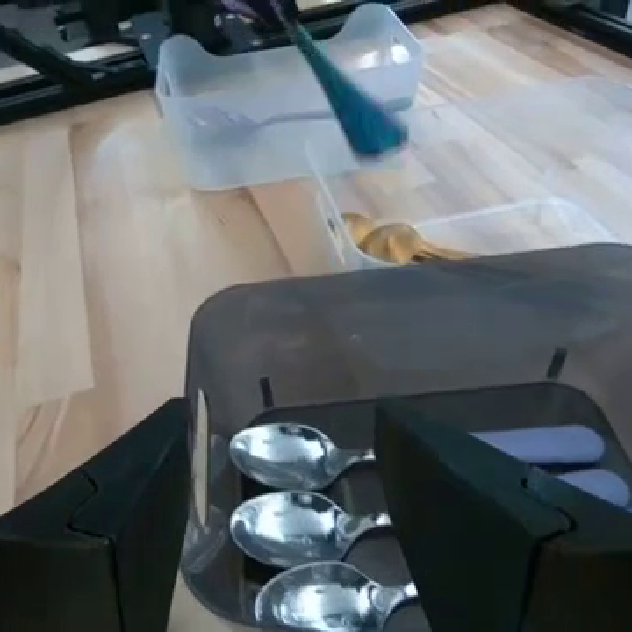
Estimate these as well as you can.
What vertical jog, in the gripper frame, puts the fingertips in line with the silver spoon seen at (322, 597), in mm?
Move the gripper 118 mm down.
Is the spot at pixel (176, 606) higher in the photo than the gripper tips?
No.
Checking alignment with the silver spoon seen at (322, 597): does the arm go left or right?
The silver spoon seen at (322, 597)? right.
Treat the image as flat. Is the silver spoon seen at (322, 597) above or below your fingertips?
In the image, the silver spoon seen at (322, 597) is below the fingertips.
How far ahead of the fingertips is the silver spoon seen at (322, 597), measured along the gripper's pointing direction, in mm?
It's 68 mm.
